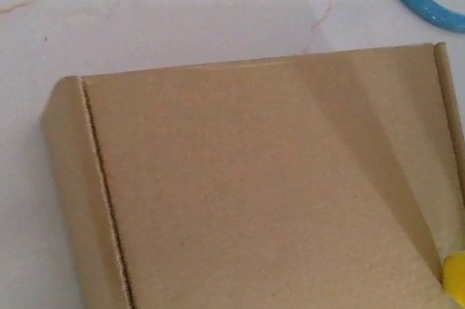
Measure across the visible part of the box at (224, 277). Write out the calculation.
Actual size ~ 13.6 cm
Edge pixels: (84, 292), (443, 256)
Size in the image = sqrt((443 - 84)**2 + (292 - 256)**2) = 361 px
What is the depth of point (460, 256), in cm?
16.4
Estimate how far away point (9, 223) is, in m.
0.154
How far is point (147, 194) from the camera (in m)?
0.126
